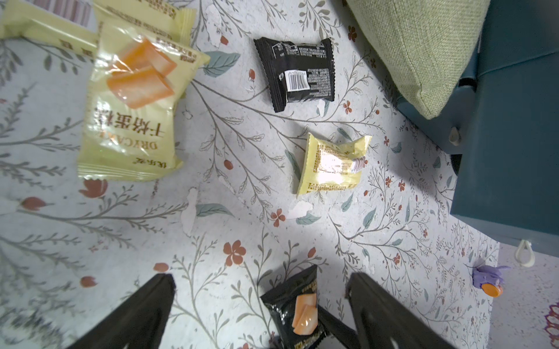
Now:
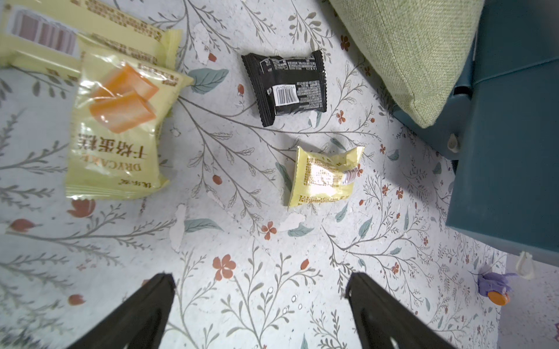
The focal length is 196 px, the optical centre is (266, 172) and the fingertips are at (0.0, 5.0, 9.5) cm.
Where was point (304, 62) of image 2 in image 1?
[315, 49]
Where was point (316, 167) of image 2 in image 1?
[326, 154]
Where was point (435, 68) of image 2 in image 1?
[444, 58]
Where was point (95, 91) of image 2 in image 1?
[112, 64]
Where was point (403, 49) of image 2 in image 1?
[414, 37]
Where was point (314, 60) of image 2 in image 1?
[324, 47]
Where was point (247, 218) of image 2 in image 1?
[257, 204]
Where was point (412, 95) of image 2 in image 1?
[419, 85]
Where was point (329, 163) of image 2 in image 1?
[338, 150]
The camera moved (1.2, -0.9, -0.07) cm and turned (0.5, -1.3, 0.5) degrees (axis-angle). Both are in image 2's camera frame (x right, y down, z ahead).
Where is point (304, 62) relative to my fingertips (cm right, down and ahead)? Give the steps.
Same point in image 1: (315, 49)
Lens distortion: small
Corrected for the turn = (315, 49) rotated by (-0.5, 1.3, -0.5) degrees = (318, 50)
Parallax in x = 318 − 304 = 14 px
Pixels from centre = 318 − 266 = 52 px
Depth = (focal length × move right − pixels from centre × move ahead) / parallax = (196 × 1.2 − 52 × (-0.07)) / 14 = (235.2 − (-3.64)) / 14 = 238.84 / 14 = 17.1 cm
Right of the camera ≈ 3.4 cm
Down from the camera ≈ -9.0 cm
From the fingertips = (right, down, depth) − fingertips = (3.4, -9.0, 17.1) − (0.0, 5.0, 9.5) = (3.4, -14.0, 7.6) cm
Is that point where the fingertips would close? no
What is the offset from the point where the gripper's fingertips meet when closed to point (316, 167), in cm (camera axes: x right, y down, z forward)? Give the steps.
Same point in image 1: (326, 154)
Lens distortion: small
Corrected for the turn = (326, 154) rotated by (-0.5, 1.3, -0.5) degrees = (331, 155)
Parallax in x = 331 − 316 = 15 px
Pixels from centre = 331 − 266 = 65 px
Depth = (focal length × move right − pixels from centre × move ahead) / parallax = (196 × 1.2 − 65 × (-0.07)) / 15 = (235.2 − (-4.55)) / 15 = 239.75 / 15 = 16.0 cm
Right of the camera = (x − centre x) × depth / focal length = (316 − 266) × 16.0 / 196 = 4.1 cm
Down from the camera = (y − centre y) × depth / focal length = (167 − 172) × 16.0 / 196 = -0.4 cm
From the fingertips = (right, down, depth) − fingertips = (4.1, -0.4, 16.0) − (0.0, 5.0, 9.5) = (4.1, -5.4, 6.5) cm
Is that point where the fingertips would close? no
